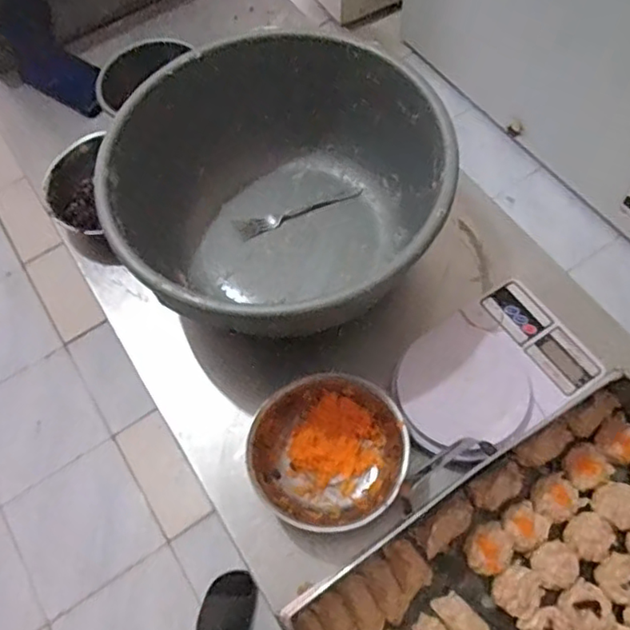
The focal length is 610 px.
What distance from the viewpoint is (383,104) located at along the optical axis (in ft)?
2.439

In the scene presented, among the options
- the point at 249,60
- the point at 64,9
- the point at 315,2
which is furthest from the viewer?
the point at 315,2

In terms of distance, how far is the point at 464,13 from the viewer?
1.917 meters

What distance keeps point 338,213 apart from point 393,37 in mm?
1545

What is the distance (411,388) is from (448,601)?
0.208 metres

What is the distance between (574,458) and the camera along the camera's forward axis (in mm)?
612

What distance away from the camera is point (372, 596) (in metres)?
0.569

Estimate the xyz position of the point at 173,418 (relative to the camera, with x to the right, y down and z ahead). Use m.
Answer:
(-0.163, 0.120, 0.704)

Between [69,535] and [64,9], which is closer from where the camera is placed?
[64,9]

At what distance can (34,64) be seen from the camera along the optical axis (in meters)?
0.977

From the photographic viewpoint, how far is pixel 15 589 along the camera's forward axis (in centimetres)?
138.8

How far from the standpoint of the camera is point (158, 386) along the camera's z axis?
72.7 cm

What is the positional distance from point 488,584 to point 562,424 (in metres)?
0.178

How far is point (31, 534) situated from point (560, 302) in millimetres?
1327

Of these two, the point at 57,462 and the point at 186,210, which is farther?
the point at 57,462

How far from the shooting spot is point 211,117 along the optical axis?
30.10 inches

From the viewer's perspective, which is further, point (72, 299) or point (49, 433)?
point (72, 299)

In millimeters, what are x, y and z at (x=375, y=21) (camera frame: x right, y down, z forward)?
(206, -1001, 2077)

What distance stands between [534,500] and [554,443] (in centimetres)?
6.5

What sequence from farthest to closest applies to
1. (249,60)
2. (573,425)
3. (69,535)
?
(69,535), (249,60), (573,425)

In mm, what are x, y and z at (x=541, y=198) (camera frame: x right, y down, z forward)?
(671, -344, 1801)

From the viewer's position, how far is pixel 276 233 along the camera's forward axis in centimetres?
79.0

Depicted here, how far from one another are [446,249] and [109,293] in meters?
0.434
